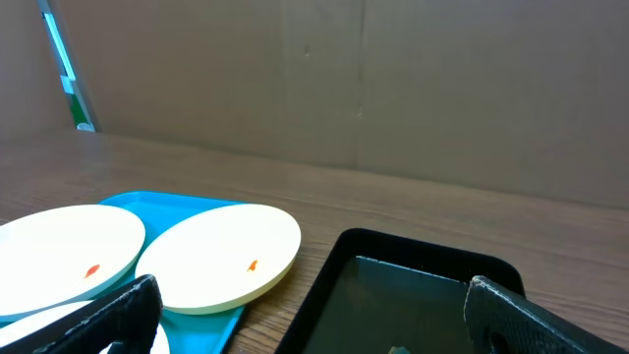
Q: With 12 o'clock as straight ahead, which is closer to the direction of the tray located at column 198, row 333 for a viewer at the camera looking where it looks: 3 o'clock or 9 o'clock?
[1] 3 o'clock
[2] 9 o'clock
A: 2
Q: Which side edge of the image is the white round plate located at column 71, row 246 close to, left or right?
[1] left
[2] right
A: 1
